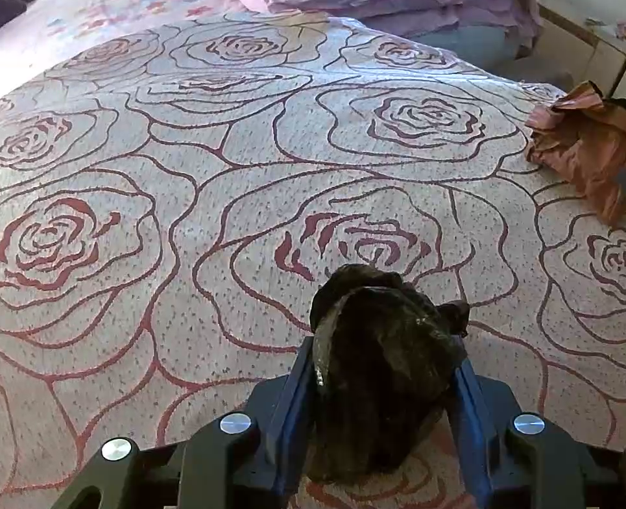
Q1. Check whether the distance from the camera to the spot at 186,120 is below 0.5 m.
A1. Yes.

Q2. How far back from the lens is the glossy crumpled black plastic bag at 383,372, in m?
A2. 0.095 m.

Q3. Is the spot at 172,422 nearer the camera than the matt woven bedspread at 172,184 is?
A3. Yes.

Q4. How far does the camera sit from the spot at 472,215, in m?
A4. 0.185 m.

